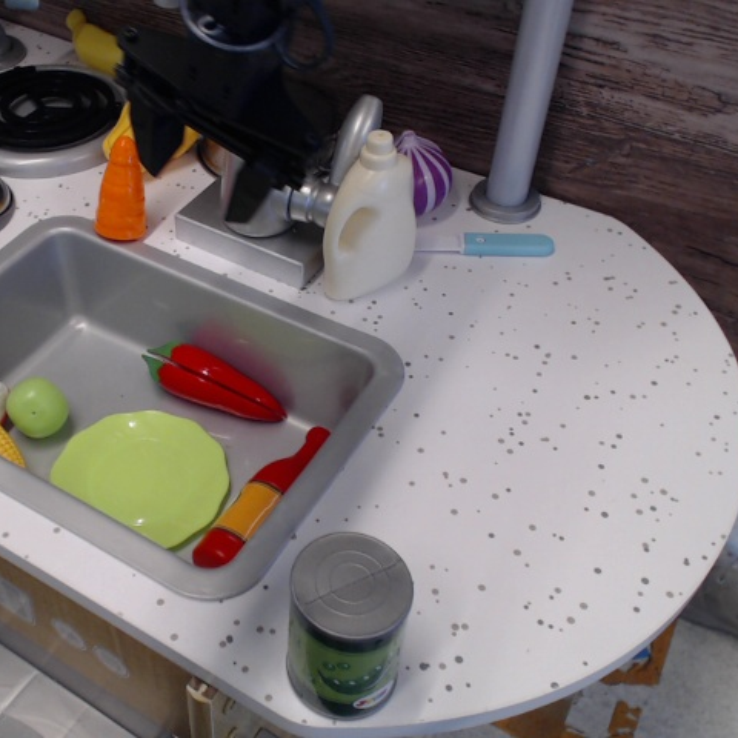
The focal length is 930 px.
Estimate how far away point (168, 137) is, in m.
0.457
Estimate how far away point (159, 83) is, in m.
0.418
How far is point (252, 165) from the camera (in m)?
0.411
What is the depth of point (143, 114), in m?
0.424
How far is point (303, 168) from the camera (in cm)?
41.4
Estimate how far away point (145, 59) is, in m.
0.406
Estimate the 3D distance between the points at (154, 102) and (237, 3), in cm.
8.5
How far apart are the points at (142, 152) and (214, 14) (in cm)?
10.4
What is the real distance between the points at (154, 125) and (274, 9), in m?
0.102
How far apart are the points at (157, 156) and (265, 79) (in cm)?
7.7
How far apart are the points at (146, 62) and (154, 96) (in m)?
0.019
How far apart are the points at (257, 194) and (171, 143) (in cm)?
6.9
